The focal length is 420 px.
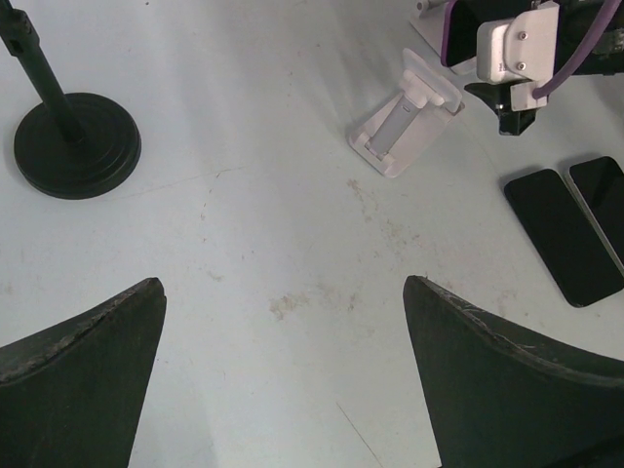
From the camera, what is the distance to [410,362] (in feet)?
1.249

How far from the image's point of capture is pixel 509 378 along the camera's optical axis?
0.262 ft

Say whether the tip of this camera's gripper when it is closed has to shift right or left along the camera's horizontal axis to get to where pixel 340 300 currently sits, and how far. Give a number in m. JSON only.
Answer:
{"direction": "right", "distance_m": 0.037}

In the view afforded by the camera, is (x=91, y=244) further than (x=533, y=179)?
No

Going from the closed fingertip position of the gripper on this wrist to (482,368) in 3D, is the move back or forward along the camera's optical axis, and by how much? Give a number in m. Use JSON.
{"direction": "back", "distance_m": 0.058}

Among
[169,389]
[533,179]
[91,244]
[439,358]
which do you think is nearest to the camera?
[439,358]

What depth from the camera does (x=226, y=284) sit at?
373 millimetres

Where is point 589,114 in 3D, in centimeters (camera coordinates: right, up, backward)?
(34.8, 15.0, -54.4)

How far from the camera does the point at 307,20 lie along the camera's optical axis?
0.512 meters

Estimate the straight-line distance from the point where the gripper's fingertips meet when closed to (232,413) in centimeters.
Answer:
23.2

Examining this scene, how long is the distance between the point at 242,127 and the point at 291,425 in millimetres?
292

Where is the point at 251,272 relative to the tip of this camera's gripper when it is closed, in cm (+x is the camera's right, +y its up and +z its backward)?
(-4.5, -1.7, -23.3)

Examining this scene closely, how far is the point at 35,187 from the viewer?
37.0 centimetres

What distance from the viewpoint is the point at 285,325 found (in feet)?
1.214

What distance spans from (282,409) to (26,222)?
0.278m

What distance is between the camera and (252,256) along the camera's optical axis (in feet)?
1.270

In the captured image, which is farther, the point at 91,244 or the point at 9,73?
the point at 9,73

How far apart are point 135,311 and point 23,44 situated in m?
0.254

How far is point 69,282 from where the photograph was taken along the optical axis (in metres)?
0.346

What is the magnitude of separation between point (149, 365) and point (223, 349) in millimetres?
228

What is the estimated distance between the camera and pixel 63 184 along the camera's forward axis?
363 mm

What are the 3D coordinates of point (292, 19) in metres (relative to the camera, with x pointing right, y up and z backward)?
(-0.024, 0.261, -0.508)

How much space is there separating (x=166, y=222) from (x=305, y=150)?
0.161 metres

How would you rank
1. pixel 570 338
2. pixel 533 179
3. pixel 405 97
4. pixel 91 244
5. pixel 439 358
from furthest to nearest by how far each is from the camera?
1. pixel 533 179
2. pixel 570 338
3. pixel 405 97
4. pixel 91 244
5. pixel 439 358

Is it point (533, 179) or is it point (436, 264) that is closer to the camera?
point (436, 264)

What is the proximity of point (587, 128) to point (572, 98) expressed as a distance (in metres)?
0.044

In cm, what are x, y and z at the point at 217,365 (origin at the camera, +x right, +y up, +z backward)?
(-7.9, -11.0, -34.7)
